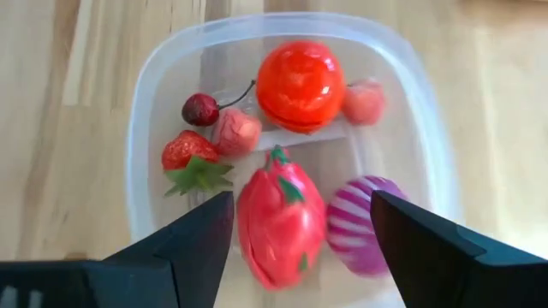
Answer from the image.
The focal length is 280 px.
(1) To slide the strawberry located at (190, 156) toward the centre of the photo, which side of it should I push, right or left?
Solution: left
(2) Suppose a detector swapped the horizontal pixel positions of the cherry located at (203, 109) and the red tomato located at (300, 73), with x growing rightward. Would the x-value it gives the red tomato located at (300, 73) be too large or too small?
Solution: too small
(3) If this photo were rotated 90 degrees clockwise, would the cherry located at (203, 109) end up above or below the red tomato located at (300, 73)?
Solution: above
